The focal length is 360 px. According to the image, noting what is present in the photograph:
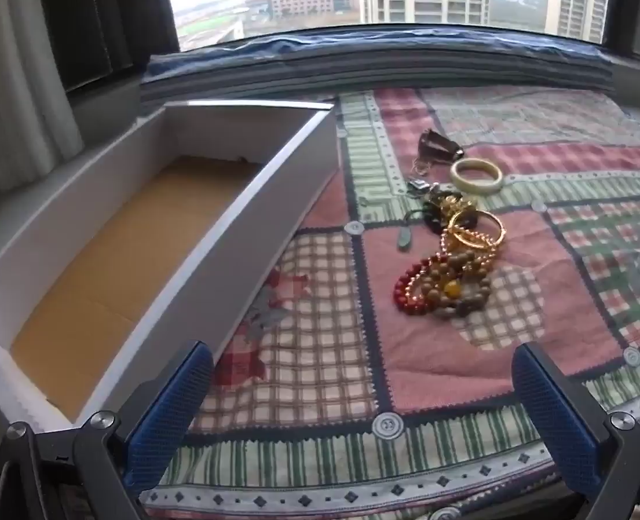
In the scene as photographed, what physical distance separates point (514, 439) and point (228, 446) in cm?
21.4

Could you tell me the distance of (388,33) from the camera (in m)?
0.650

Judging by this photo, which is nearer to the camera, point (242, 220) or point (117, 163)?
point (242, 220)

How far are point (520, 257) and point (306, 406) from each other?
0.866 feet

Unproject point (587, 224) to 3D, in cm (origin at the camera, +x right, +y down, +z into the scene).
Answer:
(33.4, -4.1, 35.6)

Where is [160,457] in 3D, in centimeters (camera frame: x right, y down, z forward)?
(-4.2, 5.0, 7.5)

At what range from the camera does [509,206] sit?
0.397 meters

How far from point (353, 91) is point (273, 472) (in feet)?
2.240

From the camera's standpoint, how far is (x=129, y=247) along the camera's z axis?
0.421m

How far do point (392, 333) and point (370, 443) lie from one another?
10.2 centimetres

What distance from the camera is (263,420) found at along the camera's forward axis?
25.4cm

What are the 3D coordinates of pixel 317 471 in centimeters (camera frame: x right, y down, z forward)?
(-0.5, 15.0, 22.3)

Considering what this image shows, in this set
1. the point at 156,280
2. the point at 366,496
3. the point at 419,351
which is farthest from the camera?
the point at 156,280

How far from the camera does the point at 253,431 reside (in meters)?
0.248

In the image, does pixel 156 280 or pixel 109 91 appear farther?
pixel 109 91

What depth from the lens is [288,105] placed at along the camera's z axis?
43.9cm

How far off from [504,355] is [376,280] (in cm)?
14.2

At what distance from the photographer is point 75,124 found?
68.8 centimetres

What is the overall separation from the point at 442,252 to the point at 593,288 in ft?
0.572

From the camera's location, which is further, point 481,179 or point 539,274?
point 481,179

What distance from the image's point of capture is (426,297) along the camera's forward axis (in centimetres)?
31.8

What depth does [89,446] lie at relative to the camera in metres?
0.060

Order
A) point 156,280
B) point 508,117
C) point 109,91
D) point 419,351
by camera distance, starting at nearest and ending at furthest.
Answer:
point 419,351, point 156,280, point 508,117, point 109,91
